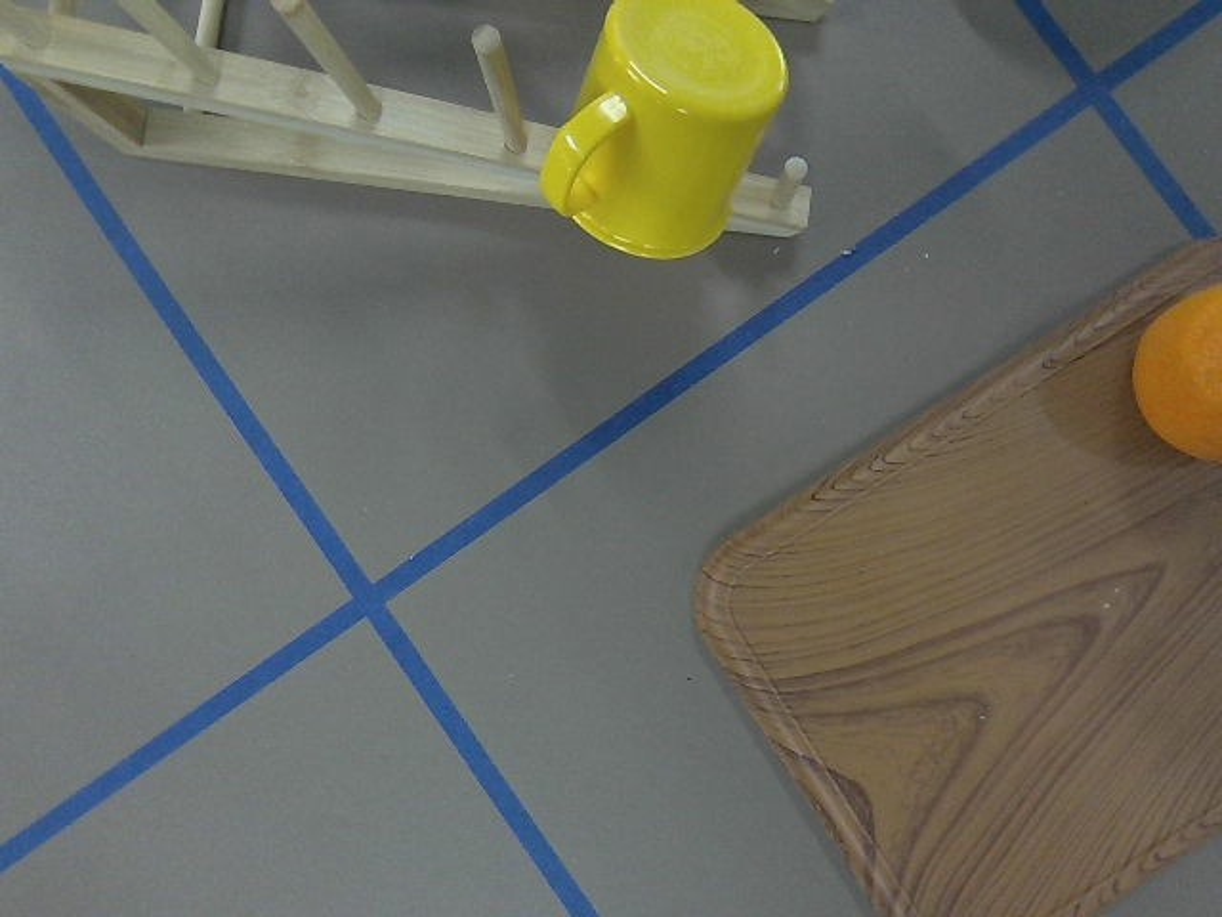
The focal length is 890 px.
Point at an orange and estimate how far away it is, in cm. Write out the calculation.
Location: (1184, 373)
Edges: (1176, 302), (1176, 449)
Size in the image = 449 − 302 = 147 px
Physical size ≈ 5.9 cm
Distance from the camera = focal length × physical size ÷ size in the image = 890 × 5.9 ÷ 147 = 35.7 cm
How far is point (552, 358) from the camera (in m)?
0.400
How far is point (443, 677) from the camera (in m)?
0.395
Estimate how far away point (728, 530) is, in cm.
39.6
